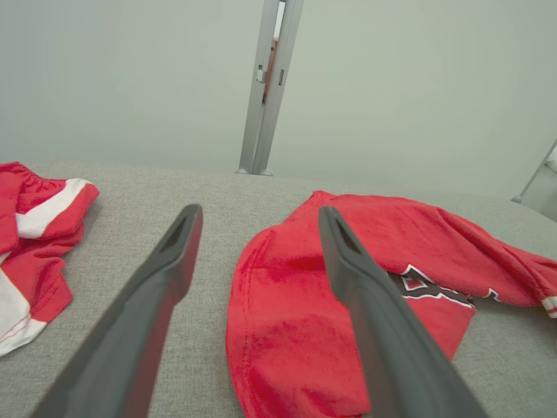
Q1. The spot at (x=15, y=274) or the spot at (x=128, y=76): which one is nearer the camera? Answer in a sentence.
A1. The spot at (x=15, y=274) is closer.

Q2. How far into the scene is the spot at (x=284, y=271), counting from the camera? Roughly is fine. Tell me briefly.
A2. Depth: 11 inches.

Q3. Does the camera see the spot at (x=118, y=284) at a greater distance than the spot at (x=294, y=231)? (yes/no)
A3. No.

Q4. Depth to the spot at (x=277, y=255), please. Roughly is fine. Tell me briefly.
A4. Maybe 11 inches.

